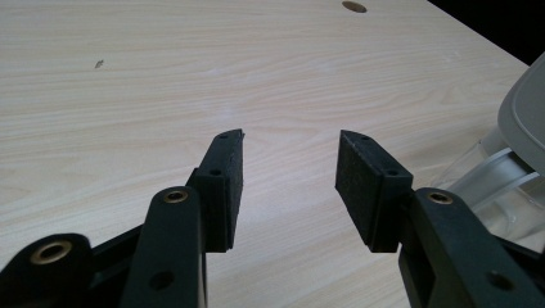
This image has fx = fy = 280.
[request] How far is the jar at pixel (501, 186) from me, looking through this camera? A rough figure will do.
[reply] ~7 inches
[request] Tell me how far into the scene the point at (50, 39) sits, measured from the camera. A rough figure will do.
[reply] ~12 inches
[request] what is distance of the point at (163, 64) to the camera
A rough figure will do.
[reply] ~12 inches
